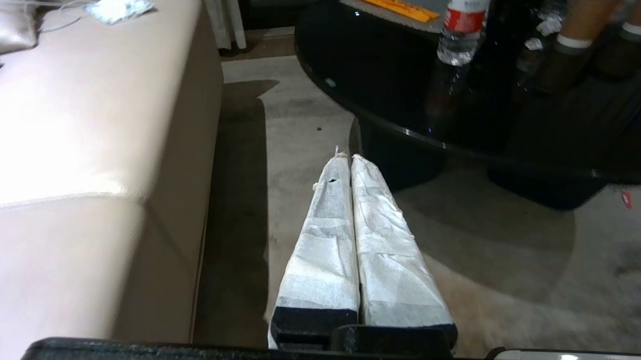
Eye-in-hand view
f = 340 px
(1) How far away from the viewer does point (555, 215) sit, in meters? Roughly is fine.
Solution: In this image, the depth of point (555, 215) is roughly 0.90 meters.
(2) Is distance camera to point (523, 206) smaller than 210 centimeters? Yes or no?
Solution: Yes
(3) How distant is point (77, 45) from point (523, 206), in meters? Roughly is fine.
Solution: Going straight from point (523, 206) to point (77, 45) covers 1.17 meters.
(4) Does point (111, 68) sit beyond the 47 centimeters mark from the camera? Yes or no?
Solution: Yes
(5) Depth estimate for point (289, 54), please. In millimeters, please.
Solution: The camera sees point (289, 54) at a depth of 1581 millimeters.
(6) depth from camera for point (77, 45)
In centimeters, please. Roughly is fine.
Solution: In this image, the depth of point (77, 45) is roughly 73 centimeters.
